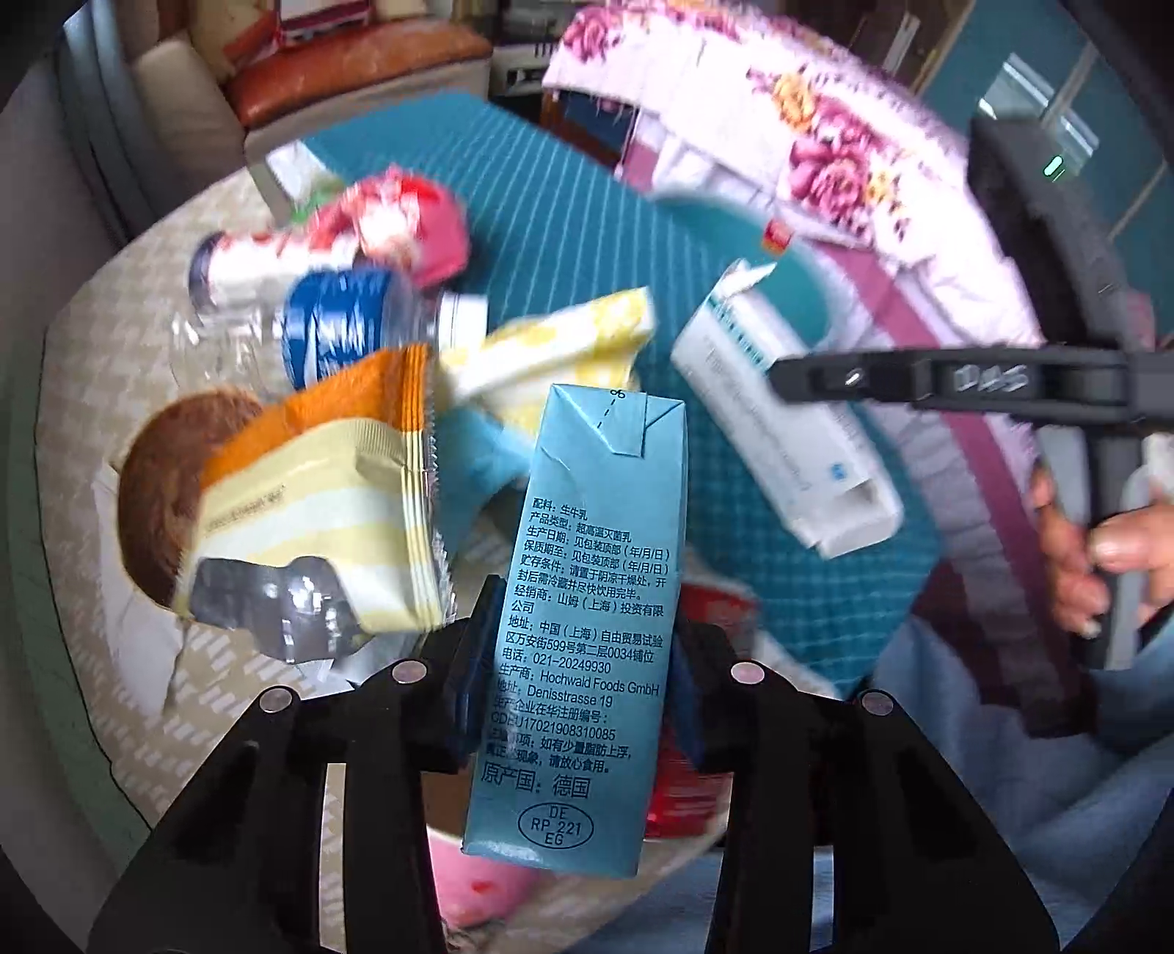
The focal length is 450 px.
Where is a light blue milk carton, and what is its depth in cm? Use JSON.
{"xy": [564, 770], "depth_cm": 8.0}
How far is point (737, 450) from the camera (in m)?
0.22
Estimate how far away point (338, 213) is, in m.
0.19
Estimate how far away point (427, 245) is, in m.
0.20
